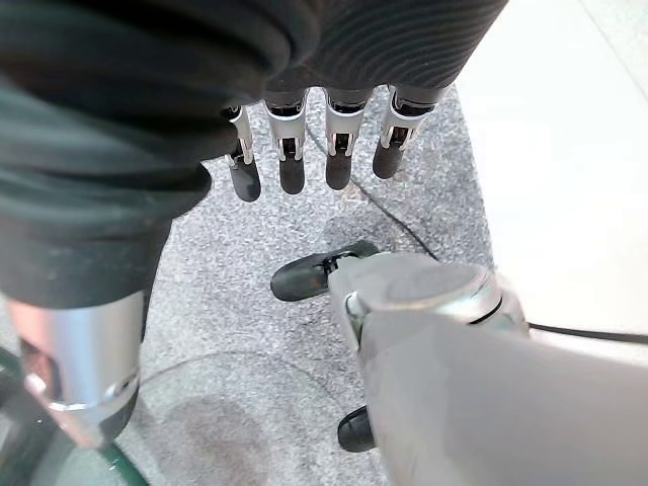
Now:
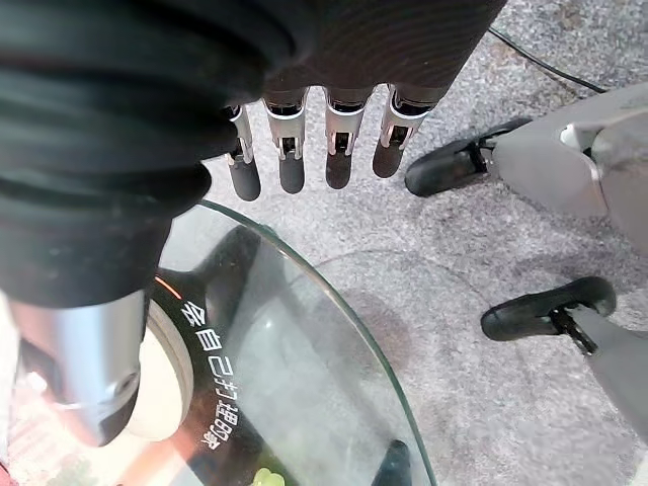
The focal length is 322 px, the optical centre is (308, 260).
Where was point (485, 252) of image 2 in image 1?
[340, 358]
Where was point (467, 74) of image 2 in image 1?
[325, 199]
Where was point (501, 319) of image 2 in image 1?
[354, 428]
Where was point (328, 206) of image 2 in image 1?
[192, 300]
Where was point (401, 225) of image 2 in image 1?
[266, 326]
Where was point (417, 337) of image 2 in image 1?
[277, 451]
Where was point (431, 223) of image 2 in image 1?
[294, 326]
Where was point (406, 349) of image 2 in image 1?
[265, 466]
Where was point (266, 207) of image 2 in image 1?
hidden
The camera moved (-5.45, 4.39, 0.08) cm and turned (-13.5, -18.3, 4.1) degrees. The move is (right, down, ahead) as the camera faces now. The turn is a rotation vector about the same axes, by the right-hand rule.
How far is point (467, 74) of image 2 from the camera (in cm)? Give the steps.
In image 1: (325, 199)
Lens distortion: small
Corrected for the turn = (325, 199) rotated by (13.5, 18.3, -4.1) degrees = (432, 101)
Shift in x = 432 − 467 = -35 px
Pixels from centre = 432 − 308 = 124 px
Depth = (focal length × move right − pixels from centre × move ahead) ÷ shift = (322 × (-5.45) − 124 × 0.08) ÷ (-35) = (-1754.9 − 9.92) ÷ (-35) = -1764.82 ÷ (-35) = 50.4 cm
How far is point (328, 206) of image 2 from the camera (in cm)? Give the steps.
In image 1: (192, 300)
Lens distortion: small
Corrected for the turn = (192, 300) rotated by (13.5, 18.3, -4.1) degrees = (300, 227)
Shift in x = 300 − 328 = -28 px
Pixels from centre = 300 − 308 = -8 px
Depth = (focal length × move right − pixels from centre × move ahead) ÷ shift = (322 × (-5.45) − (-8) × 0.08) ÷ (-28) = (-1754.9 − (-0.64)) ÷ (-28) = -1754.26 ÷ (-28) = 62.7 cm
